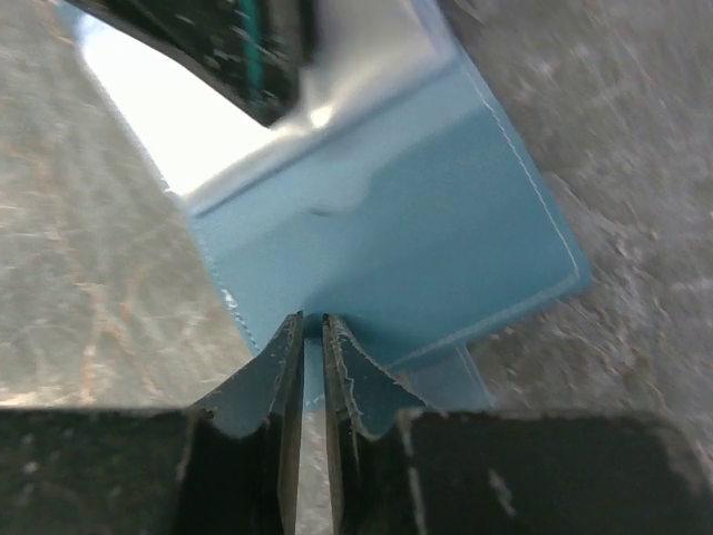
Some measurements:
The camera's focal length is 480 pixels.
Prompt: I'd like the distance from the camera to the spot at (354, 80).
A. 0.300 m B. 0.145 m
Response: B. 0.145 m

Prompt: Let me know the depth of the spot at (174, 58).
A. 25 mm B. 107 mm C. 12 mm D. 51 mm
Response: B. 107 mm

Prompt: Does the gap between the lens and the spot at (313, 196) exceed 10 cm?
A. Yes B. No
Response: A. Yes

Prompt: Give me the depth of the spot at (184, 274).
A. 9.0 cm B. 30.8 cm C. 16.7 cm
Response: C. 16.7 cm

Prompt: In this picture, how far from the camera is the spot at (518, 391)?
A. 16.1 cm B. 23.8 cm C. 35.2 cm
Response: A. 16.1 cm

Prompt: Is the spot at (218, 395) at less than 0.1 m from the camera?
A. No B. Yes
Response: B. Yes

